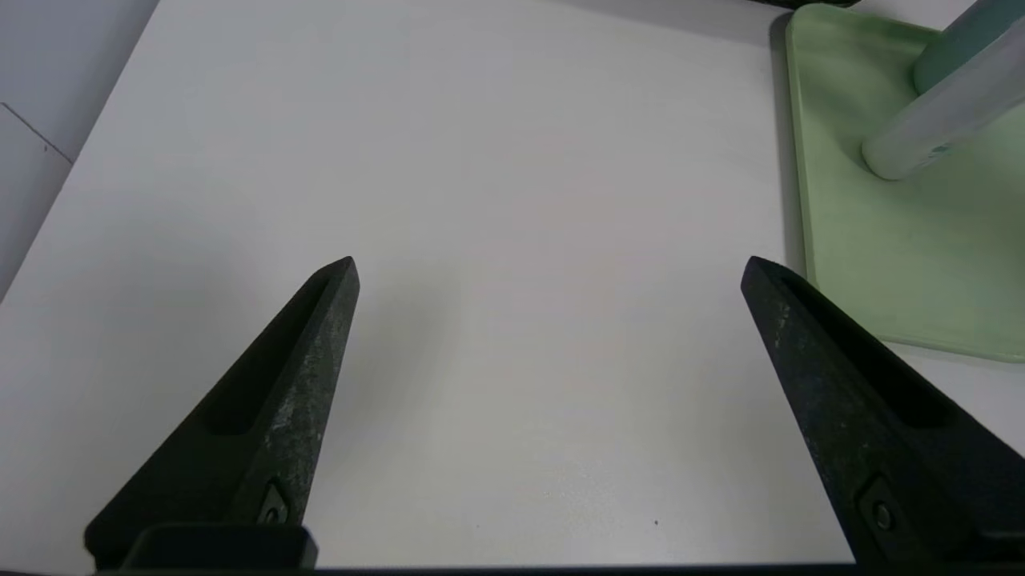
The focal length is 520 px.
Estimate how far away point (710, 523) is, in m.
0.26
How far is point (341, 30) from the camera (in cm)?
34.0
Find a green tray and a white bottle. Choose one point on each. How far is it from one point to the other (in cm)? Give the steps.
Green tray: at (913, 241), depth ≈ 34.3 cm
White bottle: at (980, 90), depth ≈ 28.7 cm
Offset across the image ≈ 8.0 cm
Depth offset = 34.3 − 28.7 = 5.6 cm
Distance = √(offset across the image² + depth offset²) = √(8.0² + 5.6²) = 9.8 cm
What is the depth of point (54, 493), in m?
0.23
